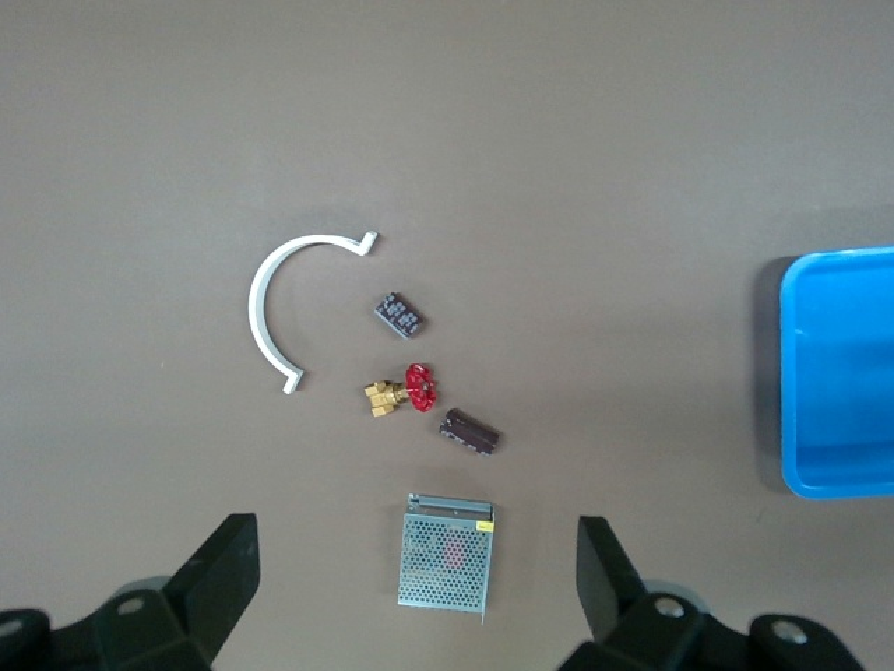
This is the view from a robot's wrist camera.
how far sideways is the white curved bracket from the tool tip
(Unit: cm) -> The TCP must translate sideways to align with the white curved bracket, by 8.5 cm to the left.
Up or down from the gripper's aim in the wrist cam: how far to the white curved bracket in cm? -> For the arm to point straight at the white curved bracket, its up/down shift in the gripper's own frame is 12.4 cm up.
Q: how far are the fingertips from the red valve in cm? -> Distance from the claw tips to the red valve is estimated at 40.6 cm.
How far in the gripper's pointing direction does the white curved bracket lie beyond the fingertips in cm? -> The remaining forward travel before the fingers are even with the white curved bracket is 41.7 cm.
